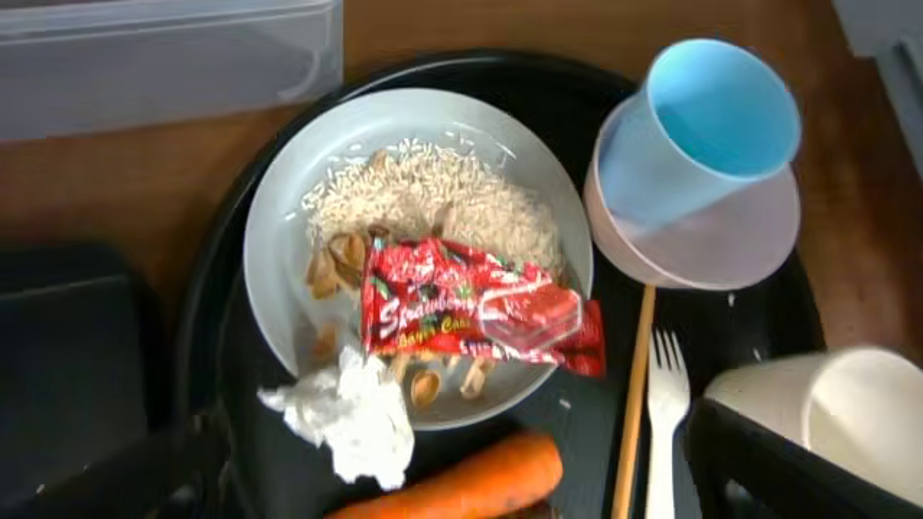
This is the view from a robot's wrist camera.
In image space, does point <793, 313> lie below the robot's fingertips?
no

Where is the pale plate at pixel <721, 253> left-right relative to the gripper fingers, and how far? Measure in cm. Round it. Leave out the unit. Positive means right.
+16

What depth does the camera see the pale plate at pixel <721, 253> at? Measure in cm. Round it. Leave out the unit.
28

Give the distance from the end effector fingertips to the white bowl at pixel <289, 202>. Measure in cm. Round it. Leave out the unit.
20

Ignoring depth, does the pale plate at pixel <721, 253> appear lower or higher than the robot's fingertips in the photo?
higher

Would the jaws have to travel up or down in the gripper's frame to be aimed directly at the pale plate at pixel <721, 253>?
down

